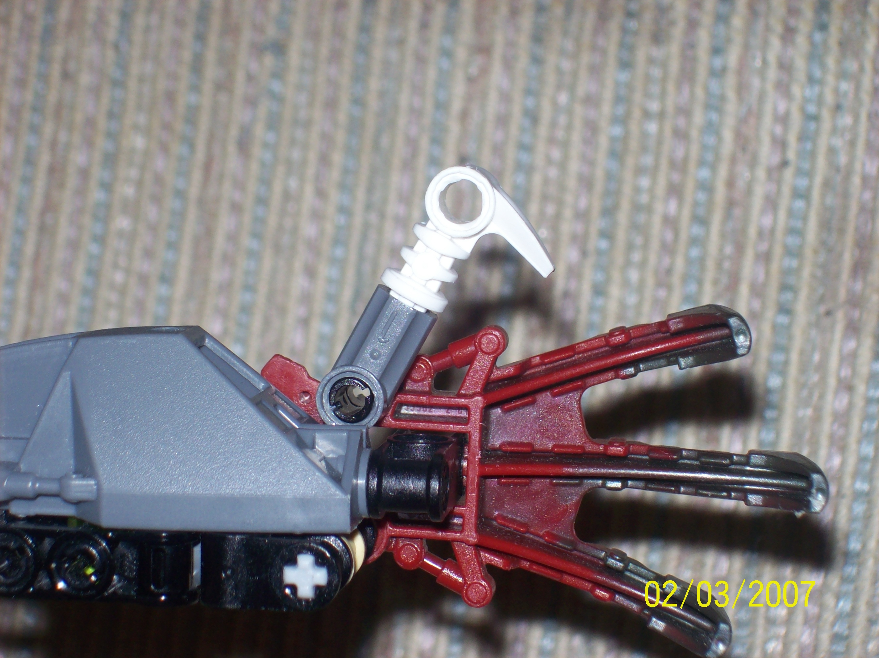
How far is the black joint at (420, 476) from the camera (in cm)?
30.0
